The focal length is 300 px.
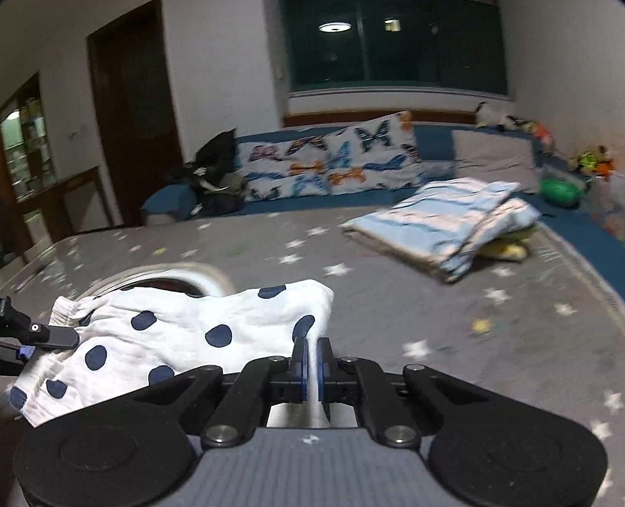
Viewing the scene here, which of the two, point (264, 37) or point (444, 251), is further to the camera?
point (264, 37)

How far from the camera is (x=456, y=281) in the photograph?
31.8cm

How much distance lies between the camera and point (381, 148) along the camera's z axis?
170.4cm

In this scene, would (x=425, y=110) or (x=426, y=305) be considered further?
(x=425, y=110)

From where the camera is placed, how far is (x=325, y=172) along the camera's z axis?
175.3 centimetres

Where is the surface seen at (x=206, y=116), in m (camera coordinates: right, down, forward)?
(-0.759, -0.997, 1.936)

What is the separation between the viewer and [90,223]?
8.047 ft

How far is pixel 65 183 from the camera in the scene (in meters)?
1.822

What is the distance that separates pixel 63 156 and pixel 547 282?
3.431m

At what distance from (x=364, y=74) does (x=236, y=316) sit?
106.13 inches

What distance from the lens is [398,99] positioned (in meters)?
2.185

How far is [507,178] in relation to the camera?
60.23 inches

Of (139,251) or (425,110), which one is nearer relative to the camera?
(139,251)

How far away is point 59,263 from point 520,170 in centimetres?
222.2

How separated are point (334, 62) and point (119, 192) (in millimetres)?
2219

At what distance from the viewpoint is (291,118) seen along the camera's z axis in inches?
82.10

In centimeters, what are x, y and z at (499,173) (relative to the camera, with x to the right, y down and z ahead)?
(114.3, -50.6, 156.0)

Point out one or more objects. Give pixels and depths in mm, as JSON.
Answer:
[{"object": "bed", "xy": [433, 315], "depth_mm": 273}, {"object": "spotted shorts", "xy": [180, 327], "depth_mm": 178}]
